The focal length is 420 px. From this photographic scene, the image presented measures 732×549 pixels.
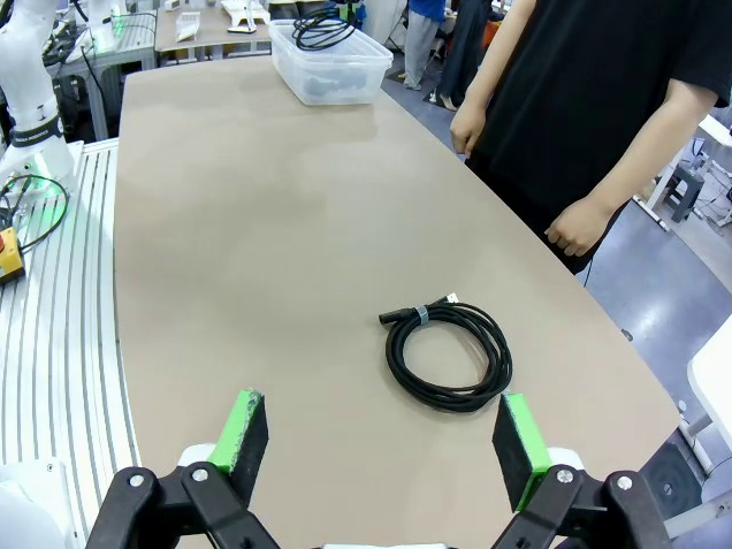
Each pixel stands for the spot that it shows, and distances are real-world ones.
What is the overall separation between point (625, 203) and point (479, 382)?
53.5 cm

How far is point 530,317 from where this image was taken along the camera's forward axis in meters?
0.501

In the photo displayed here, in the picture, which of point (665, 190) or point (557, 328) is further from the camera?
point (665, 190)

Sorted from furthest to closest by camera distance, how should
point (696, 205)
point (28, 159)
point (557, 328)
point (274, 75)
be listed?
point (696, 205) > point (274, 75) > point (28, 159) > point (557, 328)

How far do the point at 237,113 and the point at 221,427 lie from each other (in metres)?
0.625

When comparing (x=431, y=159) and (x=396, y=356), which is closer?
(x=396, y=356)

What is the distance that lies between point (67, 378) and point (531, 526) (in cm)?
62.2

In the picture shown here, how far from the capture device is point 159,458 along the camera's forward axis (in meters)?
0.309

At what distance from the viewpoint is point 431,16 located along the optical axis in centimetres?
274.2

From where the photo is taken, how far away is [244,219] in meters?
0.540

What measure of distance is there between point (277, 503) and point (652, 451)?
0.422 m

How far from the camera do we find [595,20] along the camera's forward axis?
0.556 meters

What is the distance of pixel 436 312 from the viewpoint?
464 mm

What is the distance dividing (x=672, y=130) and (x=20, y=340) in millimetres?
1139

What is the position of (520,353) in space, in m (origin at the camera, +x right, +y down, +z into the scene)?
(0.181, 0.092, 0.458)

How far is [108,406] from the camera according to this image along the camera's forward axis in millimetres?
462

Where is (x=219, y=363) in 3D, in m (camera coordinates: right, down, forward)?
(-0.146, 0.087, 0.389)

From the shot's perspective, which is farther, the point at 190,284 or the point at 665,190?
the point at 665,190

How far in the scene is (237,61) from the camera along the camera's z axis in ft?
3.183

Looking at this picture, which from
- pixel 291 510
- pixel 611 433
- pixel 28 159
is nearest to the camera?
pixel 291 510

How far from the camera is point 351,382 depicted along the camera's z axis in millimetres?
401

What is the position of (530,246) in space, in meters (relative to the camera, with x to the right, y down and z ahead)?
(0.250, -0.043, 0.601)

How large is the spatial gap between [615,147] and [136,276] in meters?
0.820
